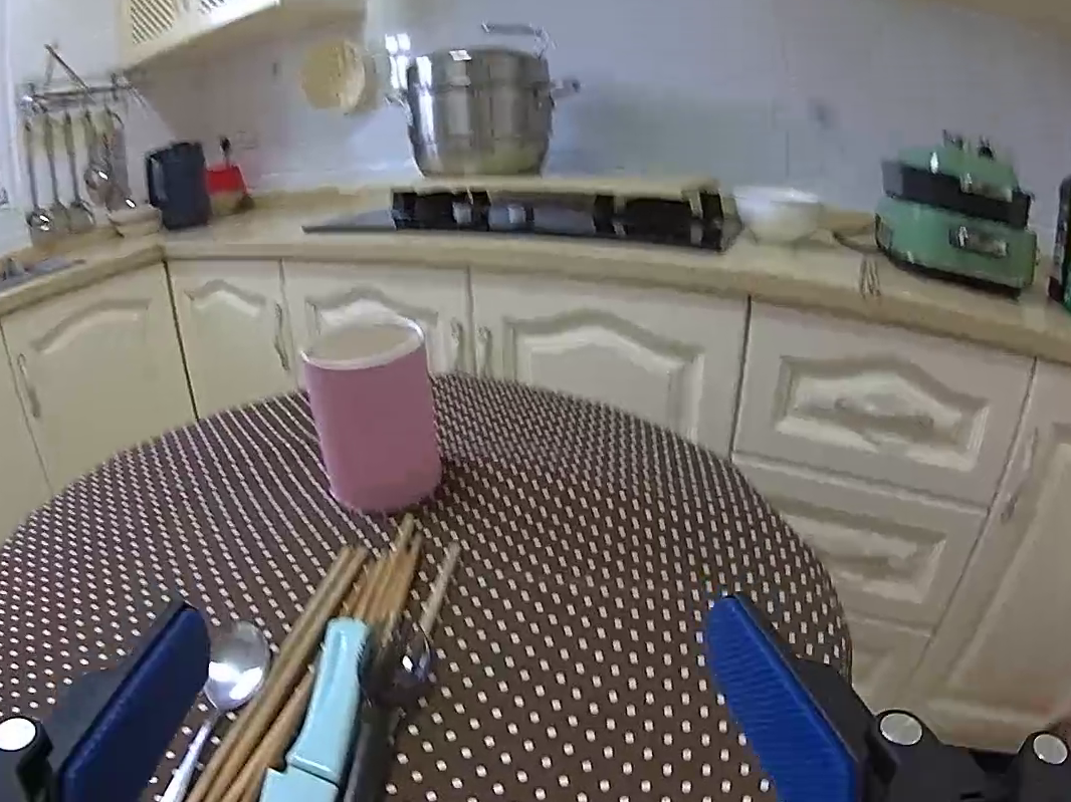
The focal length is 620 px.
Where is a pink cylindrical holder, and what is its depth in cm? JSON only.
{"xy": [372, 427], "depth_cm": 38.9}
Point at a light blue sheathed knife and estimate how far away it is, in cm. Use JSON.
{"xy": [299, 783], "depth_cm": 21.1}
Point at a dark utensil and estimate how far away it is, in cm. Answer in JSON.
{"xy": [375, 753], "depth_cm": 23.1}
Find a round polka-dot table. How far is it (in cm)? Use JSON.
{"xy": [606, 713], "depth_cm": 25.3}
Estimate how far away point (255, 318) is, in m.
1.198
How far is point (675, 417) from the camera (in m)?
0.824
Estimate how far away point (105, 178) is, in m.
1.569
